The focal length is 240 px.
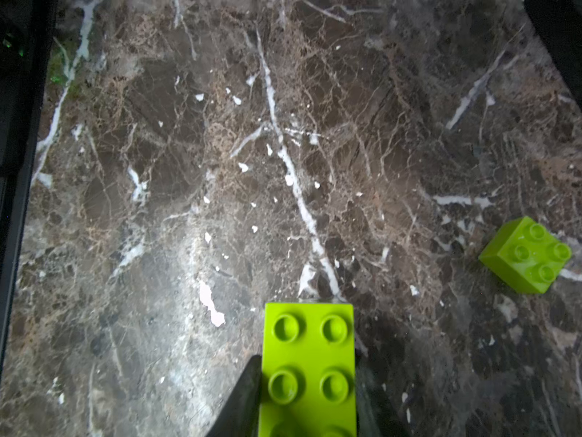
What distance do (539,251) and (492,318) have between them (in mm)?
47

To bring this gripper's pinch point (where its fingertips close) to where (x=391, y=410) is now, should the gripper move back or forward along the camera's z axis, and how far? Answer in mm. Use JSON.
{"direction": "back", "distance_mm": 31}

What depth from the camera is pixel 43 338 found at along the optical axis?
0.560ft

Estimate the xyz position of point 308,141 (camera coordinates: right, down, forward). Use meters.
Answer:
(0.014, -0.054, 0.186)

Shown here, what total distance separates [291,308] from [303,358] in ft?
0.05

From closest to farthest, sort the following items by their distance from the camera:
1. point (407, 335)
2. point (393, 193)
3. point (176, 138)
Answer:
point (407, 335), point (393, 193), point (176, 138)

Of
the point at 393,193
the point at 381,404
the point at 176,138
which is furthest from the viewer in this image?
the point at 176,138

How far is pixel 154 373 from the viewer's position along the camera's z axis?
6.27 inches

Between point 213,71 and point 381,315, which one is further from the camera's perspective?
point 213,71

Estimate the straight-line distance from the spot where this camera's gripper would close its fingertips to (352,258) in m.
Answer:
0.08

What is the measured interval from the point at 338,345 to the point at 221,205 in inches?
5.18

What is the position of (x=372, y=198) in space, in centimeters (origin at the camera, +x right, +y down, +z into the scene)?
(5.9, -1.3, 17.2)

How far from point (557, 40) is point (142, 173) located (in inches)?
12.98

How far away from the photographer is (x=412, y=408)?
14.1cm

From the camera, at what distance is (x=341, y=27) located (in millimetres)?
207

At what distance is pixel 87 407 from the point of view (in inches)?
6.24

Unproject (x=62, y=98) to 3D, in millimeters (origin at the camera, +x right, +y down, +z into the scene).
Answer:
(-185, -91, 213)

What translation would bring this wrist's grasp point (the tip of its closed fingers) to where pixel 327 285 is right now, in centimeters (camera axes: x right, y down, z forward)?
(1.8, -1.1, 6.8)

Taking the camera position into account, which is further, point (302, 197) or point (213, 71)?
point (213, 71)

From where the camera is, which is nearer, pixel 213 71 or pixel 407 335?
pixel 407 335

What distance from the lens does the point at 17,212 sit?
193mm

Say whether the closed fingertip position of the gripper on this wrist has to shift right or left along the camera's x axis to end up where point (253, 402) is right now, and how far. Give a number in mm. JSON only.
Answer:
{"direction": "left", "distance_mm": 17}

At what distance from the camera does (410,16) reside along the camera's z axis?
0.668 feet

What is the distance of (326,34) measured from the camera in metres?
0.21

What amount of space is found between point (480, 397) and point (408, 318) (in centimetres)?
5.8

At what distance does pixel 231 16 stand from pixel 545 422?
0.35 m

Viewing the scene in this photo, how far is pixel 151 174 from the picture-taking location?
0.19 meters
